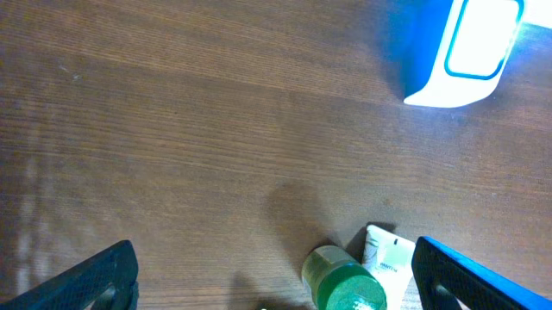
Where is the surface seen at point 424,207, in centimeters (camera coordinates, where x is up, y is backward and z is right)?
(-7.1, -37.9, 20.1)

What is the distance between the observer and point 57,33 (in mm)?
288

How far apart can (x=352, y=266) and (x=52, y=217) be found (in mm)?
321

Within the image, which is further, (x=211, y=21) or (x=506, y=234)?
(x=506, y=234)

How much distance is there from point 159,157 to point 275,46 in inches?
7.27

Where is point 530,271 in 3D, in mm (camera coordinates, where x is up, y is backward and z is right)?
(-175, -417, 380)

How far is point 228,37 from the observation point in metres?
0.32

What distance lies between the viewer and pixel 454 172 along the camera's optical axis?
1.265 ft

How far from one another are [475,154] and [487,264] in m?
0.16

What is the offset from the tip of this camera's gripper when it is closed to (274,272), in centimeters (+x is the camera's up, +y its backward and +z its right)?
(-11.0, -24.8, -0.2)

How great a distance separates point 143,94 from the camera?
1.005 feet

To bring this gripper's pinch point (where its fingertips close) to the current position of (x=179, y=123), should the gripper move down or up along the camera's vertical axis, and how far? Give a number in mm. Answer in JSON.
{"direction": "up", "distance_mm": 70}

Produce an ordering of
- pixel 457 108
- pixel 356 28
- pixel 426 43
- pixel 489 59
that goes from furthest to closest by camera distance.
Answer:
pixel 457 108, pixel 356 28, pixel 426 43, pixel 489 59

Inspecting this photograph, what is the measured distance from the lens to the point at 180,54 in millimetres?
312

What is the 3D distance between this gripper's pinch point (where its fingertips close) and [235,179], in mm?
239

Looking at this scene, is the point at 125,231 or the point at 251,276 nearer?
the point at 125,231

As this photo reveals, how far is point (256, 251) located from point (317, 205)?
0.305 feet

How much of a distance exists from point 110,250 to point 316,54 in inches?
12.38

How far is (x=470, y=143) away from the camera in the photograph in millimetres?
388

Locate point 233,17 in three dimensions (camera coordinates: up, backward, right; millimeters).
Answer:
(159, -320, -50)

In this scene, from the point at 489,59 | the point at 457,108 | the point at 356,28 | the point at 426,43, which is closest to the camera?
the point at 489,59

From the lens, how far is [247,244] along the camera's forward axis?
1.098 feet

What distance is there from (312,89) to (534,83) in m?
0.34

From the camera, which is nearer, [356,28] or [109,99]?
[109,99]

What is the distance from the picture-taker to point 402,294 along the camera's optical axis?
1.112 ft

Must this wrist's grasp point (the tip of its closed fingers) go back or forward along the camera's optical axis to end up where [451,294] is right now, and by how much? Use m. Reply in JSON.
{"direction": "back", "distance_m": 0.019}

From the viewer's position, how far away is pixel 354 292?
0.27 meters
